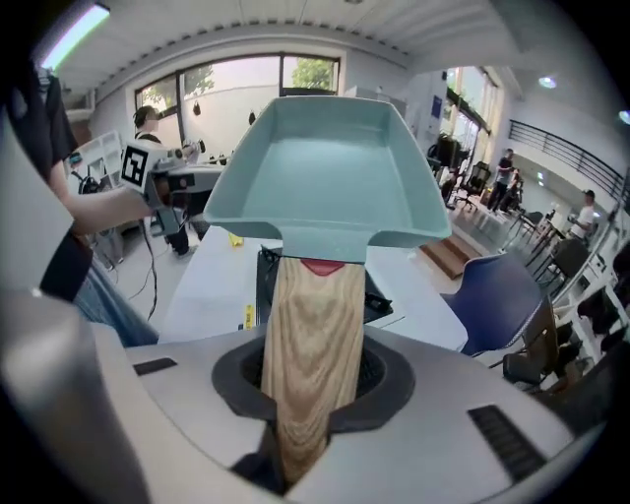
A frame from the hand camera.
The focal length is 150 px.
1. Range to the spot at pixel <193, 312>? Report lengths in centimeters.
~28.0 cm
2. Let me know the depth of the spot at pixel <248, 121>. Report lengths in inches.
~76.9 in
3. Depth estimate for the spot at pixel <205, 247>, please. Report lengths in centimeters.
~46.3 cm
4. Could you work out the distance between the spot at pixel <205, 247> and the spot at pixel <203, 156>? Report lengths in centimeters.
~289.1 cm
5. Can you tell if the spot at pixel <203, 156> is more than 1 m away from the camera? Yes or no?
yes
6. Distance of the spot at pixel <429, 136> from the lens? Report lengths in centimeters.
~226.5 cm
